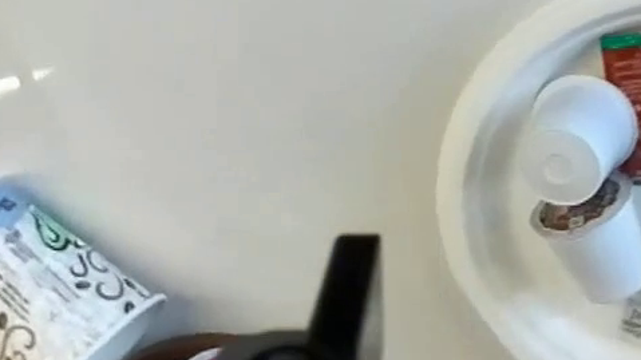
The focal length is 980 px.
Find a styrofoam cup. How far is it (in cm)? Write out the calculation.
Position in the image: (580, 135)
Edge pixels: (557, 204), (600, 77)
Size in pixels = sqrt((600 - 557)**2 + (204 - 77)**2) = 134 px
Actual size ~ 6.0 cm
Distance from the camera = focal length * actual size / size in pixels = 980 * 6.0 / 134 = 43.9 cm
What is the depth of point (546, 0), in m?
0.443
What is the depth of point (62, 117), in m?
0.510
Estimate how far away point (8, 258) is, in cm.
48.0
